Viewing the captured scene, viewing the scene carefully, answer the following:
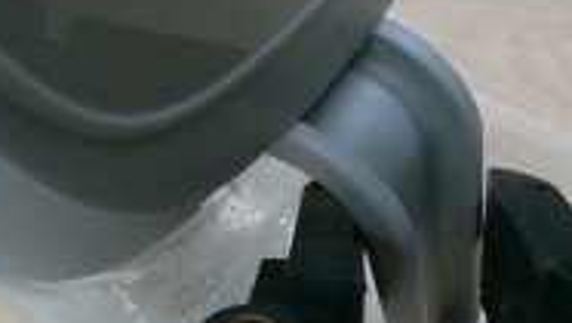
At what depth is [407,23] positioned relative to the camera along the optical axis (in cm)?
21.7

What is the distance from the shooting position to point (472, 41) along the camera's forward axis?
20.8cm

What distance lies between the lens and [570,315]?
71 mm

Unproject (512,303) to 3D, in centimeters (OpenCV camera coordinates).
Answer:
(3.0, 1.9, 8.5)

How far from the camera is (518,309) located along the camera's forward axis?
0.08 metres

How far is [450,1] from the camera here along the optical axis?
0.22 metres

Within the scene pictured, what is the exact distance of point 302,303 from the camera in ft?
0.24

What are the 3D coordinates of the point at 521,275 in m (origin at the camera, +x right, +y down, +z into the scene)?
(0.030, 0.014, 0.081)

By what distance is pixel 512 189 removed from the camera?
9.4 centimetres

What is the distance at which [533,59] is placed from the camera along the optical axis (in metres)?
0.20

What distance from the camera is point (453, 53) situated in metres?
0.21
